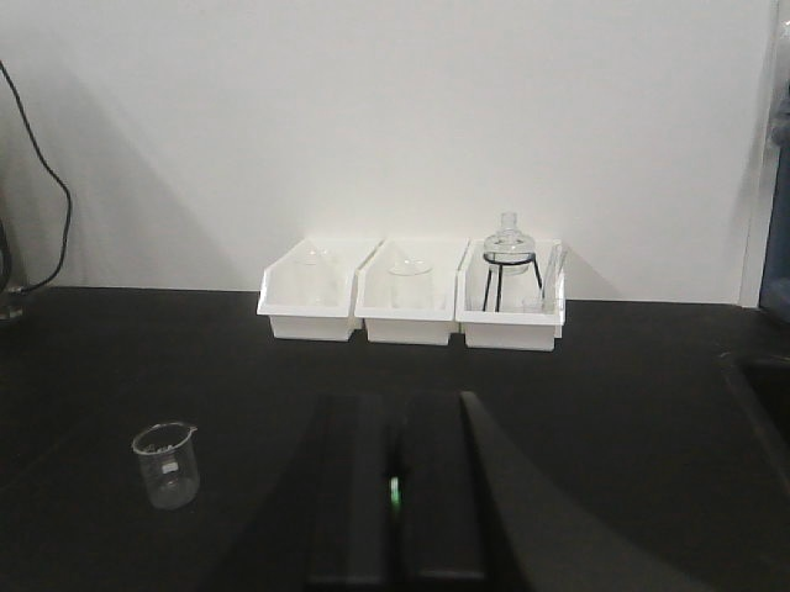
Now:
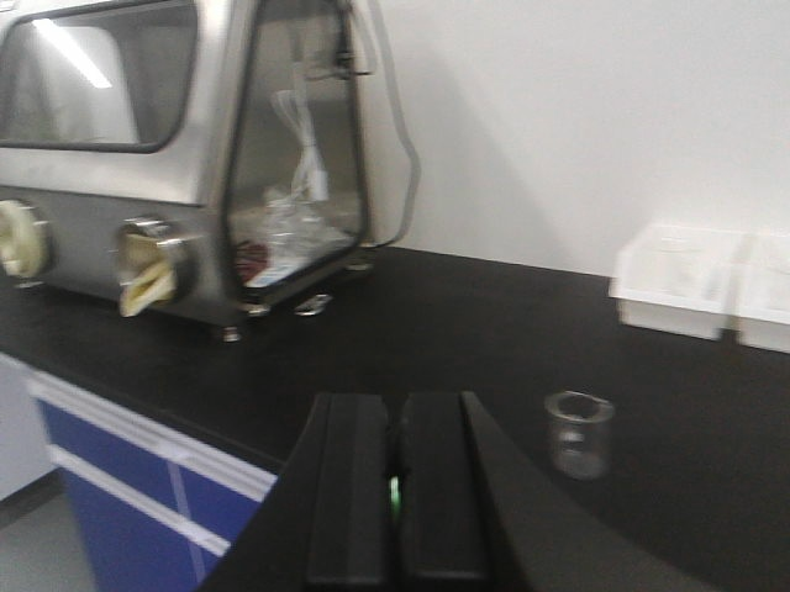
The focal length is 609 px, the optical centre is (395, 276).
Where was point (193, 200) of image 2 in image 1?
out of view
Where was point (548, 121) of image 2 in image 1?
[195, 144]
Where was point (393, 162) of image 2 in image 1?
[42, 193]
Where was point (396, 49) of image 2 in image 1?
[23, 72]
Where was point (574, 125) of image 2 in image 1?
[219, 147]
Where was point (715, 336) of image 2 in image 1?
[349, 337]
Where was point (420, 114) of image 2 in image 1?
[62, 140]
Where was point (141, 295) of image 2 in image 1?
out of view
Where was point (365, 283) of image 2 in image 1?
[10, 332]
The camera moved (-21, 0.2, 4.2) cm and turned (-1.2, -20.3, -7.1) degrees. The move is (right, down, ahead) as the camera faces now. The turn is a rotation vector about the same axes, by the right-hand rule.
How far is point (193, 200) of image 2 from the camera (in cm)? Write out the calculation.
Match in image 1: out of view, so can't triangulate
Estimated depth ≈ 91.5 cm
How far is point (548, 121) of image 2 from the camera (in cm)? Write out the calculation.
Match in image 1: (195, 144)
Lens distortion: small
Corrected for the turn = (195, 144) rotated by (1.2, 20.3, 7.1) degrees = (434, 127)
Disparity in x = 434 - 548 = -114 px
Pixels from centre = 434 - 395 = 39 px
Depth = (focal length * move right - pixels from centre * move ahead) / disparity = (609 * (-21) - 39 * 4.2) / (-114) = (-12789 - 163.8) / (-114) = -12952.8 / (-114) = 113.6 cm
